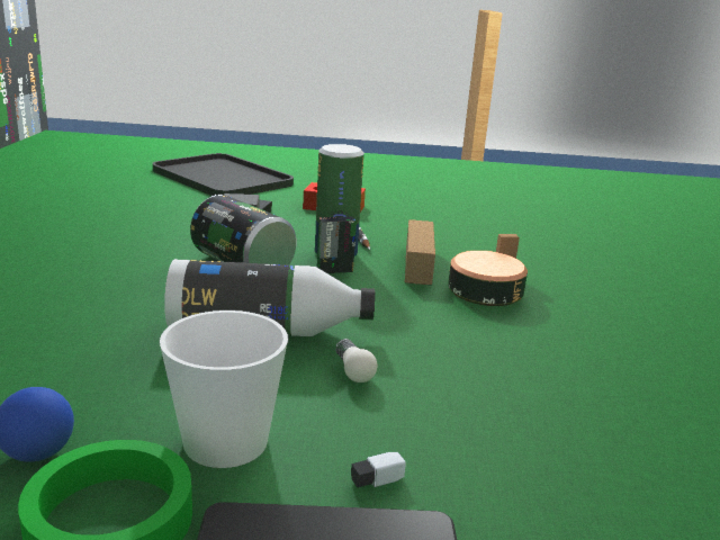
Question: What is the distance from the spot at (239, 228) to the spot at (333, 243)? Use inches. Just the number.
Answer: 4.4

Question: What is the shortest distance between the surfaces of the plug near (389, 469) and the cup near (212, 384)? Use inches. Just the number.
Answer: 2.6

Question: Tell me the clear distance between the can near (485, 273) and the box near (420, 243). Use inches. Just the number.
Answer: 0.7

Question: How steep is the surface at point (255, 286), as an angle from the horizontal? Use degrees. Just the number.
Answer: 45

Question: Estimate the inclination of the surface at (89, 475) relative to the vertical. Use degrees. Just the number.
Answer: 0

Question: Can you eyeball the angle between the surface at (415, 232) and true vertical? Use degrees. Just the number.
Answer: 90

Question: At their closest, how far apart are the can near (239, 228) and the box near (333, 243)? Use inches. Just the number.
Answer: 1.1

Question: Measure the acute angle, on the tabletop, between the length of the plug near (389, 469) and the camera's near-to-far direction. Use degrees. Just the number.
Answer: 63

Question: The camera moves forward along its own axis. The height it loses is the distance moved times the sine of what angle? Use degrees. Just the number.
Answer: 22

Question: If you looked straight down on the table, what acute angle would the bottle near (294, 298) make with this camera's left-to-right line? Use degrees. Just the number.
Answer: 1

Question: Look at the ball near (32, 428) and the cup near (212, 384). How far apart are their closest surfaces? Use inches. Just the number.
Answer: 2.6

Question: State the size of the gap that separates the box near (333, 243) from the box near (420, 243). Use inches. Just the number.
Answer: 2.4

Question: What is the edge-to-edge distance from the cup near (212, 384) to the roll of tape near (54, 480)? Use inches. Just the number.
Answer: 0.7

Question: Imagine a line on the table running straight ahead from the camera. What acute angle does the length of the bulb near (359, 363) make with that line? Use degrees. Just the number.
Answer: 27

